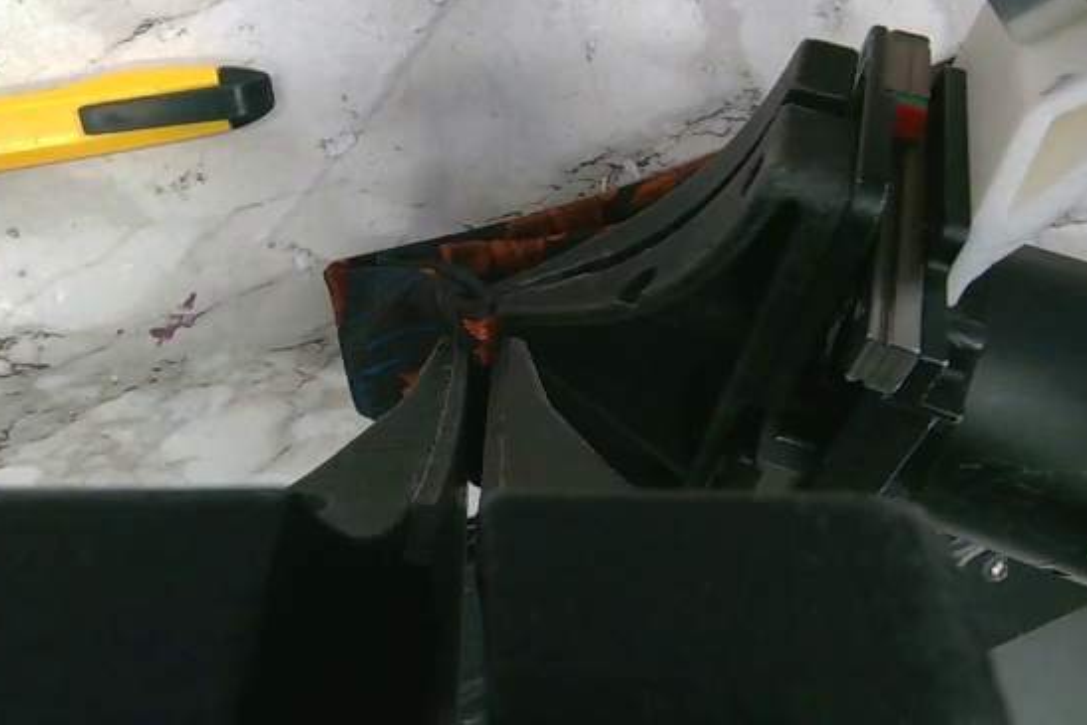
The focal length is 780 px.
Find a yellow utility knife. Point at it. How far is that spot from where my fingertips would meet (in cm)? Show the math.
Where the fingertips would meet: pixel (485, 356), depth ≈ 14.9 cm
Yellow utility knife: pixel (146, 108), depth ≈ 16.4 cm
Ahead = object depth − fingertip depth = 16.4 − 14.9 = 1.5 cm
Right of the fingertips ≈ -7.3 cm
Down from the fingertips ≈ -5.1 cm
Straight-line distance = √(ahead² + right² + down²) = √(1.5² + (-7.3)² + (-5.1)²) = 9.0 cm
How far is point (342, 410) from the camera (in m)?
0.21
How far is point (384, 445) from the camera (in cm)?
9.2
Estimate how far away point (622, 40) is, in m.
0.21
